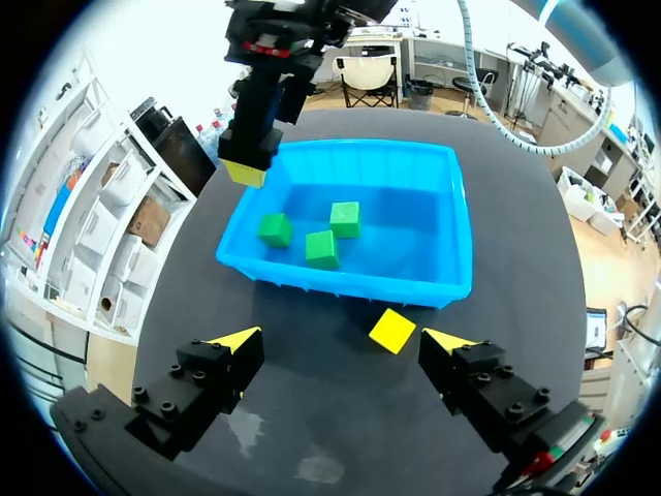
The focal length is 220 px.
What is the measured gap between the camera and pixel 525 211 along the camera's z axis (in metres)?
0.232

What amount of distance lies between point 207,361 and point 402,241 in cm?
21.9

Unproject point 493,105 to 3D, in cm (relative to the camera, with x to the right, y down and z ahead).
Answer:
(164.1, -157.6, 149.2)

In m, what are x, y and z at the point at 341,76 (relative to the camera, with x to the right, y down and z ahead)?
(0.006, -1.239, 1.167)

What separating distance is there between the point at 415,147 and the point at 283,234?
0.587 ft

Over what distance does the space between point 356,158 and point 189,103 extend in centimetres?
214.5

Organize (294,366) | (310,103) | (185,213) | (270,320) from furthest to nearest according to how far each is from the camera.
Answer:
(310,103), (185,213), (270,320), (294,366)

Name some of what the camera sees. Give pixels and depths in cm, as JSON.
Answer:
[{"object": "yellow cube", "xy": [392, 331], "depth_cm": 17.3}]

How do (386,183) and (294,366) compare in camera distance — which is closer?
(294,366)

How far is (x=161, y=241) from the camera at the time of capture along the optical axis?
1.131 meters

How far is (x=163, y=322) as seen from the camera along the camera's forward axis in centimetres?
24.3

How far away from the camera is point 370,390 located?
0.584 feet

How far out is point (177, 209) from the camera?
1244 millimetres

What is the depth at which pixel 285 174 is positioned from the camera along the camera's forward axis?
0.279 meters

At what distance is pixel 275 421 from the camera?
0.563 ft

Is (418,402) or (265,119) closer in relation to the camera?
(265,119)

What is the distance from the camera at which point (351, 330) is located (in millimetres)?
209

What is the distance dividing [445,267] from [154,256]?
155.2cm
